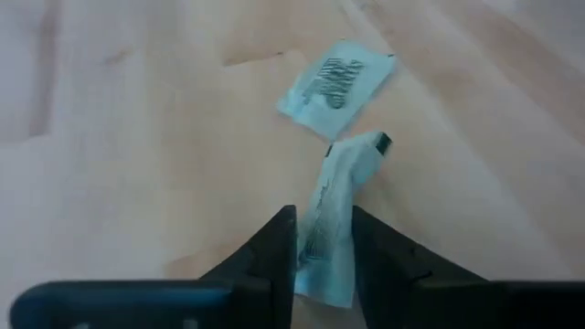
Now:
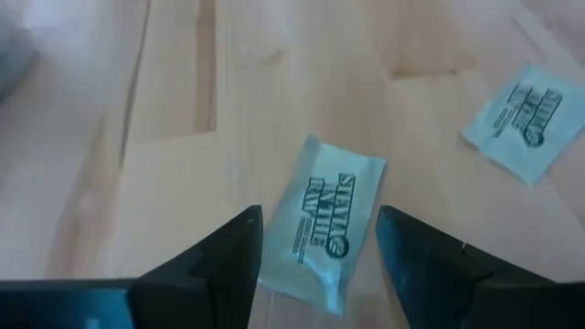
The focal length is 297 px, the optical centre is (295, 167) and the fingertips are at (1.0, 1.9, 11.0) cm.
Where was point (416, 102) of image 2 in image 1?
[242, 84]
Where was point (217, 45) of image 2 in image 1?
[59, 51]
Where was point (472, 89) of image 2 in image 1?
[294, 66]
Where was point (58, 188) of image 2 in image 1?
out of view
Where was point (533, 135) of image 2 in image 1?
[336, 99]
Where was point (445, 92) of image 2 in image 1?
[269, 72]
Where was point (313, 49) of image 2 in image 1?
[156, 46]
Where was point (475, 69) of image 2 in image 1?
[299, 49]
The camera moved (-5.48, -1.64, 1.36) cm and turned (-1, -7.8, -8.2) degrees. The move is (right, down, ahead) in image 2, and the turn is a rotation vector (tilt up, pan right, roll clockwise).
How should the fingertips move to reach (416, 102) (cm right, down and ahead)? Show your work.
Match in image 1: (242, 84)
Lens distortion: small
With the camera's turn undone = (242, 84) rotated by (1, 7.8, 8.2) degrees = (295, 76)
Shift in x = 295 - 416 = -121 px
Pixels from centre = 295 - 295 = 0 px
Depth = (focal length * move right - pixels from centre * move ahead) / shift = (297 * (-5.48) - 0 * 1.36) / (-121) = (-1627.56 - 0) / (-121) = -1627.56 / (-121) = 13.5 cm
Right of the camera = (x - centre x) * depth / focal length = (416 - 295) * 13.5 / 297 = 5.5 cm
Down from the camera = (y - centre y) * depth / focal length = (102 - 167) * 13.5 / 297 = -3.0 cm
From the fingertips = (right, down, depth) - fingertips = (5.5, -3.0, 13.5) - (1.0, 1.9, 11.0) = (4.5, -4.9, 2.5) cm
If I closed now, would that point be between the fingertips? no
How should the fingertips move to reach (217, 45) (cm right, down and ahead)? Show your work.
Match in image 1: (59, 51)
Lens distortion: small
With the camera's turn undone = (59, 51) rotated by (1, 7.8, 8.2) degrees = (134, 28)
Shift in x = 134 - 217 = -83 px
Pixels from centre = 134 - 295 = -161 px
Depth = (focal length * move right - pixels from centre * move ahead) / shift = (297 * (-5.48) - (-161) * 1.36) / (-83) = (-1627.56 - (-218.96)) / (-83) = -1408.6 / (-83) = 17.0 cm
Right of the camera = (x - centre x) * depth / focal length = (217 - 295) * 17.0 / 297 = -4.5 cm
Down from the camera = (y - centre y) * depth / focal length = (45 - 167) * 17.0 / 297 = -7.0 cm
From the fingertips = (right, down, depth) - fingertips = (-4.5, -7.0, 17.0) - (1.0, 1.9, 11.0) = (-5.5, -8.9, 6.0) cm
If I closed now, would that point be between the fingertips? no
